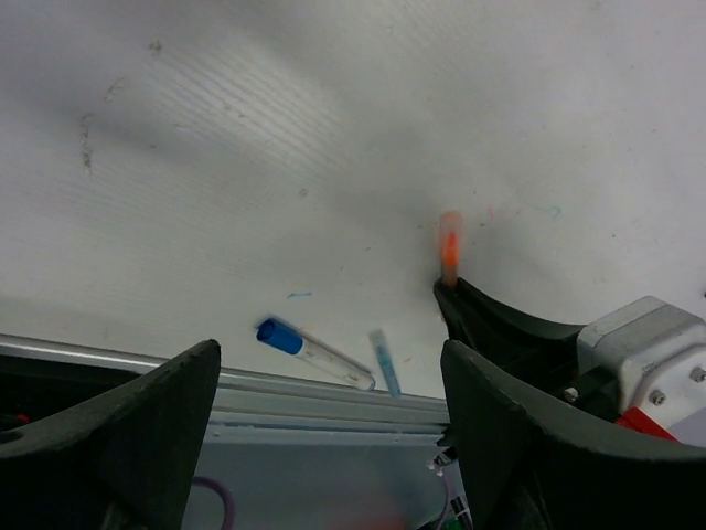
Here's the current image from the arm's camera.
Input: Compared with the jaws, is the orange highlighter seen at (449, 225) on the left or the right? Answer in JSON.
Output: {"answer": "right"}
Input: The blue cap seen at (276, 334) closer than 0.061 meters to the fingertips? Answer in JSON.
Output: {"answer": false}
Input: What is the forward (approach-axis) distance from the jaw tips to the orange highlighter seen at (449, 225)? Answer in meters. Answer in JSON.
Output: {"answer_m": 0.129}
